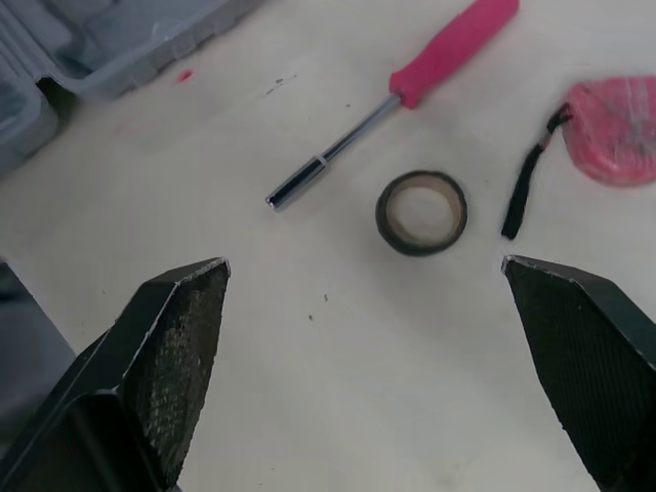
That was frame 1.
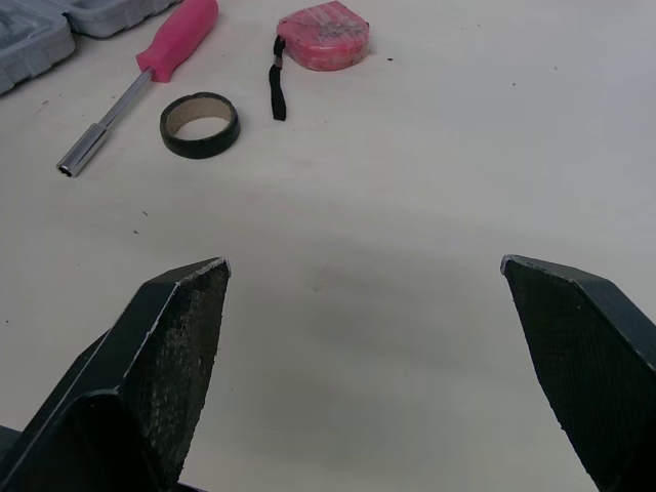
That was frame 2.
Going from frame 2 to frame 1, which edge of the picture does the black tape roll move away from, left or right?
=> Left.
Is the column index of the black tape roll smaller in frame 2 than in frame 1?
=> Yes.
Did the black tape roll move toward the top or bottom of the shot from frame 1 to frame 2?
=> Top.
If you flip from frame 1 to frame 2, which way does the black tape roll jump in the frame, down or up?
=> Up.
